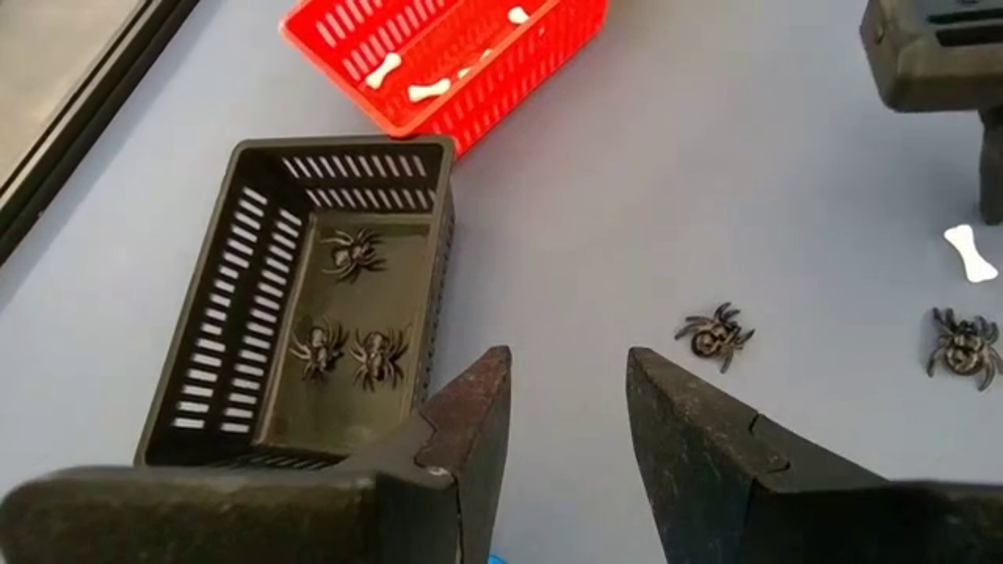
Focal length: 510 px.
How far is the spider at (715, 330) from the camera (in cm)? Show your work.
True size ≈ 2.6 cm
Opposite edges: (697, 356), (731, 310)
Apparent size = sqrt((731 - 697)^2 + (356 - 310)^2) = 57 px
Distance from the camera = focal length * true size / apparent size = 510 * 2.6 / 57 = 23.3 cm
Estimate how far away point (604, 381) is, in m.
0.229
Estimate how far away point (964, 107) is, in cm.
15.7
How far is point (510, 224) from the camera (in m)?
0.264
